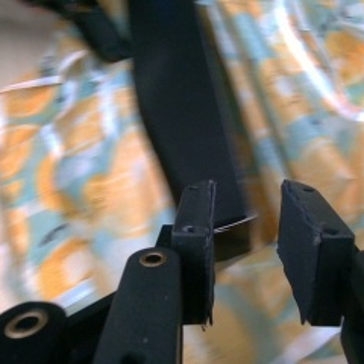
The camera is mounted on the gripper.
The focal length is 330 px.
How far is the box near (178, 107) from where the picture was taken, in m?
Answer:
Approximately 0.182 m.
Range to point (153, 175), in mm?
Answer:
Point (153, 175) sits about 219 mm away.
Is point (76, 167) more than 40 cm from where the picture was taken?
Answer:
no
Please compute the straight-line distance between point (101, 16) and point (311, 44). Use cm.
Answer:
I get 15.5 cm.
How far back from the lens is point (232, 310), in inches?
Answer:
The camera is 6.8 in from point (232, 310).
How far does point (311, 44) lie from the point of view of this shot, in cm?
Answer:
Estimated at 22.3 cm.
